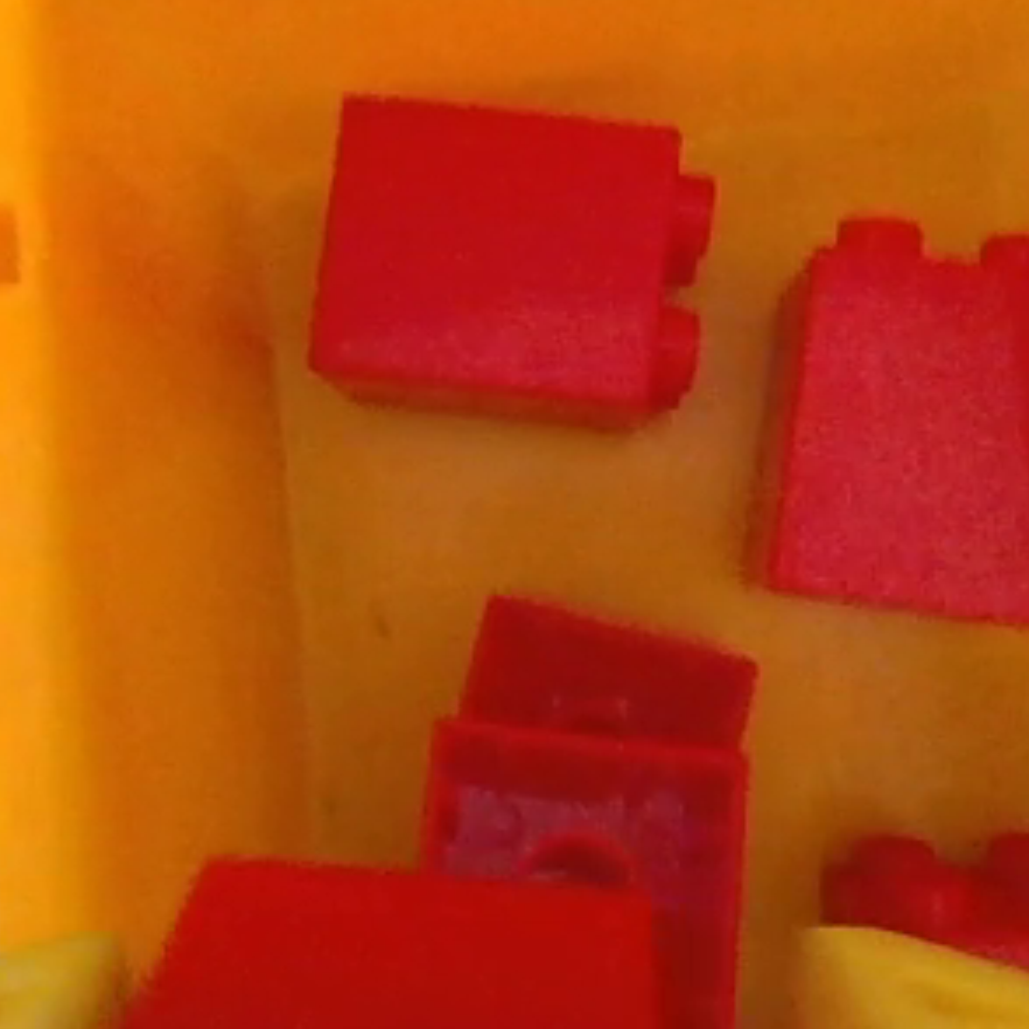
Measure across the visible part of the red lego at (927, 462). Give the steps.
Real span ≈ 3.7 cm
Edges: (907, 607), (956, 264)
Apparent span = √((956 - 907)² + (607 - 264)²) = 346 px
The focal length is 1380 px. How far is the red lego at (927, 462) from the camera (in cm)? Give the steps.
Depth = focal length × real span / apparent span = 1380 × 3.7 / 346 = 14.8 cm
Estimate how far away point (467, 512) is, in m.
0.183
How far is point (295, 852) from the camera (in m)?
0.174
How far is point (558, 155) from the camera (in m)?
0.152
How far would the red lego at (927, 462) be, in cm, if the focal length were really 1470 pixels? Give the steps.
Depth = focal length × real span / apparent span = 1470 × 3.7 / 346 = 15.7 cm
